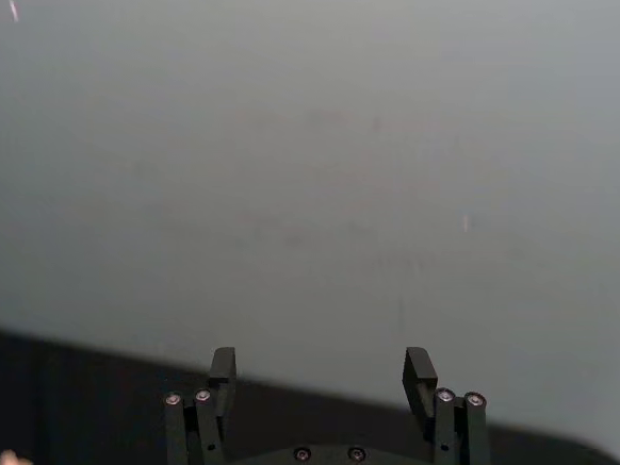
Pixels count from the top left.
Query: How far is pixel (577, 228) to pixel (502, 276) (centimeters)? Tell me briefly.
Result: Pixel (577, 228) and pixel (502, 276) sit about 7.4 centimeters from each other.
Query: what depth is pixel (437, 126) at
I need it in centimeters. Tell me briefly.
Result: The range from the camera to pixel (437, 126) is 35.8 centimeters.
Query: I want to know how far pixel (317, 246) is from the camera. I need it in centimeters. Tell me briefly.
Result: Pixel (317, 246) is at a depth of 40.8 centimeters.
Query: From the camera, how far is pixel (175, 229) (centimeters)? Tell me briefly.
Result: Measured from the camera, pixel (175, 229) is 42.6 centimeters away.
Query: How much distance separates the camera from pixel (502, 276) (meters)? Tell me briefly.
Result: Seen from the camera, pixel (502, 276) lies at a depth of 0.389 meters.
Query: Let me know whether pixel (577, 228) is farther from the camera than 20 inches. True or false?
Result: False
